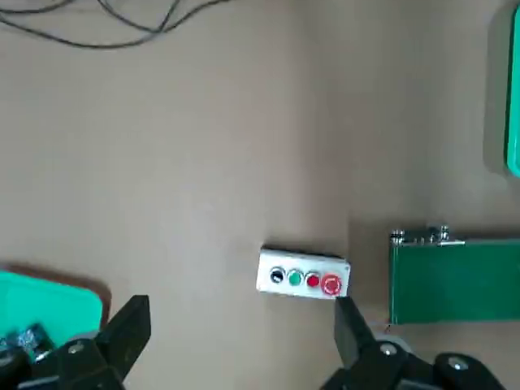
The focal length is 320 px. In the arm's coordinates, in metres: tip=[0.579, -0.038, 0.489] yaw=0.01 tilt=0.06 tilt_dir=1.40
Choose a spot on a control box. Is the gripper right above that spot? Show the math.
Control box: pixel (295, 274)
Going straight down, the gripper lands at: (258, 208)
Gap right in the picture: about 0.068 m
Gap up in the picture: about -0.116 m
Picture right, in the arm's axes = (cos(yaw), sin(yaw)) = (cos(0.01), sin(0.01)) = (1.000, 0.010)
Picture up, in the arm's axes = (-sin(yaw), cos(yaw)) = (-0.010, 1.000)
Move = gap right * picture right + gap up * picture up = 0.068 * (1.000, 0.010) + (-0.116) * (-0.010, 1.000) = (0.069, -0.115) m
New position = tip + move = (0.579, -0.038) + (0.069, -0.115) = (0.648, -0.153) m
Distance to move = sqrt(0.069^2 + (-0.115)^2) = 0.134 m
Lined up (within 0.02 m)? 0.134 >= 0.02, so no
